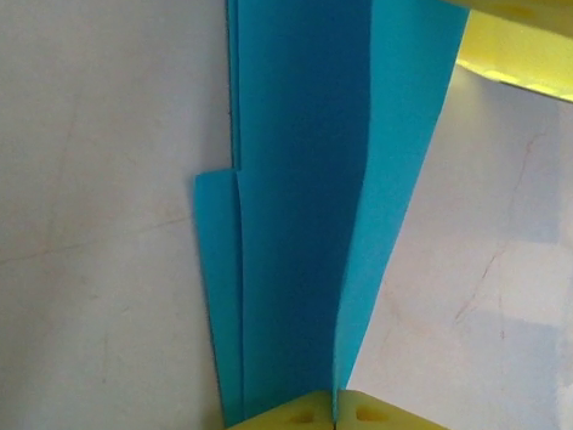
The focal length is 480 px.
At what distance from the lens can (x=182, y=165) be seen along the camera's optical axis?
0.257 ft

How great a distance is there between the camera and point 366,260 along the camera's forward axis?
100 mm

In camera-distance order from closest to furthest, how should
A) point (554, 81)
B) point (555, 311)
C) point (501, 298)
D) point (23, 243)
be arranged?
1. point (23, 243)
2. point (554, 81)
3. point (501, 298)
4. point (555, 311)

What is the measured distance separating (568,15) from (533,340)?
186 mm

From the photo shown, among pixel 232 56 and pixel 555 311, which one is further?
pixel 555 311

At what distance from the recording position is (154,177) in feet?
0.246

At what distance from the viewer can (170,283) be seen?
78 millimetres

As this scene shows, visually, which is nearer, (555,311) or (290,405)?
(290,405)

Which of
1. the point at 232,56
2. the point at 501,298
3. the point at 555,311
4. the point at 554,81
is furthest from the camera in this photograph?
the point at 555,311

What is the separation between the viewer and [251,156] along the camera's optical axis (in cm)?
8.5

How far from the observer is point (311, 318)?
0.092 m

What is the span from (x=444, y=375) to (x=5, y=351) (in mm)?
126

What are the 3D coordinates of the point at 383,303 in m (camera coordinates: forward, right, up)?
(0.119, 0.025, -0.022)

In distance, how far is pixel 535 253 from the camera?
0.202m

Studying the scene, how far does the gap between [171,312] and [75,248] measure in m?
0.019

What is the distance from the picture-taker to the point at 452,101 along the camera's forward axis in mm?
140

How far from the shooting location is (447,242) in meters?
0.142

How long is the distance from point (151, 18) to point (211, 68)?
0.012 meters

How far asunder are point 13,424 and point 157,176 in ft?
0.126

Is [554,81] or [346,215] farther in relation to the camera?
[554,81]

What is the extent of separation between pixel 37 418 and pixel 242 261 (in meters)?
0.038

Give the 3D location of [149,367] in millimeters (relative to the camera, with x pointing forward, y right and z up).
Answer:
(76, -21, -24)

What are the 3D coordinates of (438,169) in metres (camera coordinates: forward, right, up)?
(0.136, 0.044, 0.013)
